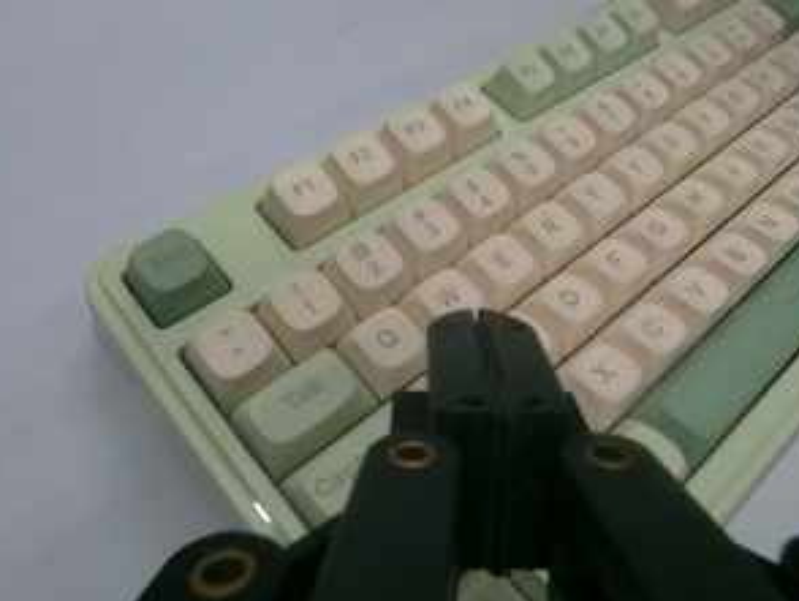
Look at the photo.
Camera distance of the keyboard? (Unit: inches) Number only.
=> 6.7
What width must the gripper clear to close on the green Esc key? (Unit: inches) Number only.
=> 0.8
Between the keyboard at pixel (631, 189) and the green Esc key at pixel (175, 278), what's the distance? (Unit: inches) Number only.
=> 4.9
